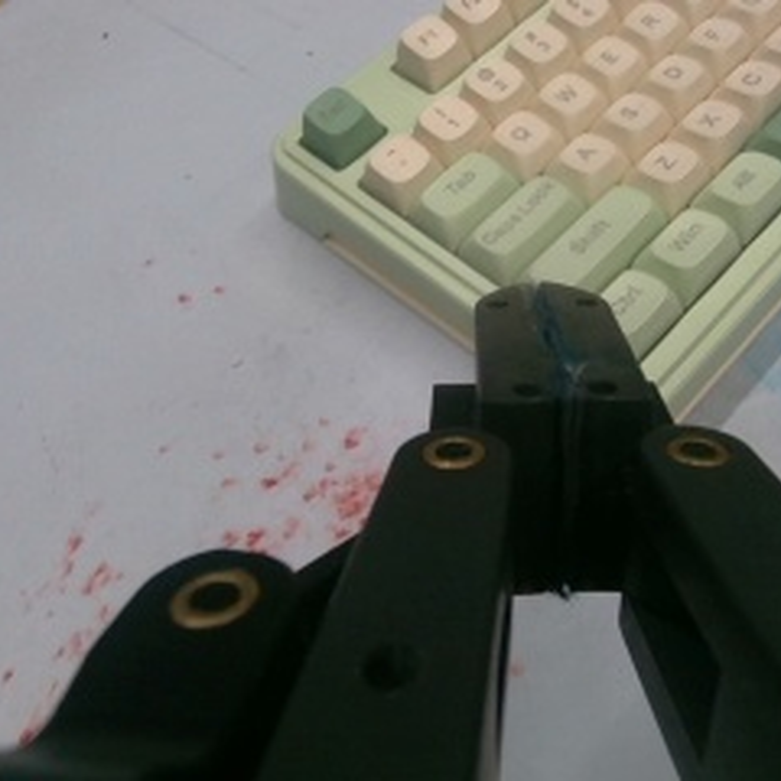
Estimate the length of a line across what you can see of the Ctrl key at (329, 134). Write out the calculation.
Real size ≈ 1.9 cm
Opposite edges: (312, 152), (360, 104)
Size in pixels = √((360 - 312)² + (152 - 104)²) = 68 px
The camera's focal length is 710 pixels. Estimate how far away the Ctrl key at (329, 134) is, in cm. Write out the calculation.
Depth = focal length · real size / size in pixels = 710 · 1.9 / 68 = 19.8 cm
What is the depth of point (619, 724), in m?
0.148
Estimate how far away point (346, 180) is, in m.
0.199
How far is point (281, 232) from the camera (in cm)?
23.4
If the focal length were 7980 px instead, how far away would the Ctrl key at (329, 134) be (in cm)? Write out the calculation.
Depth = focal length · real size / size in pixels = 7980 · 1.9 / 68 = 223.0 cm
